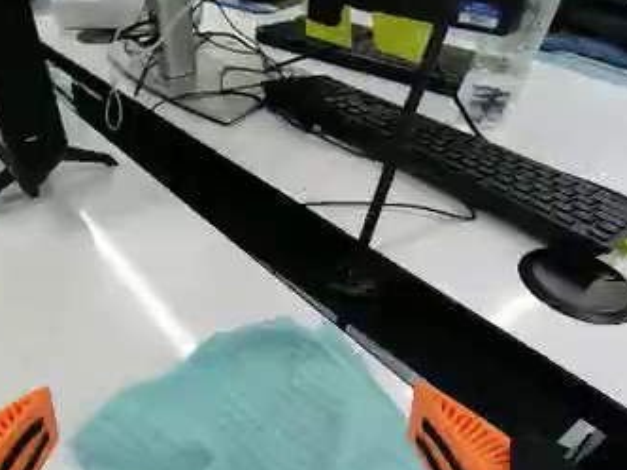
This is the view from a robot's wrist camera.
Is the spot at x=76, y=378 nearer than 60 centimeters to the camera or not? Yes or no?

Yes.

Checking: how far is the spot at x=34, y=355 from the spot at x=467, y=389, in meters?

Approx. 0.316 meters.

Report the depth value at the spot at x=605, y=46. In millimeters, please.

Approx. 3647 millimeters.

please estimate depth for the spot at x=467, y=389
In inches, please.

Approx. 13.6 inches.

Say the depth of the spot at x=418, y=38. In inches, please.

Approx. 21.2 inches.

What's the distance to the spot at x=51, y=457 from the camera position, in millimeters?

Approx. 231 millimeters.

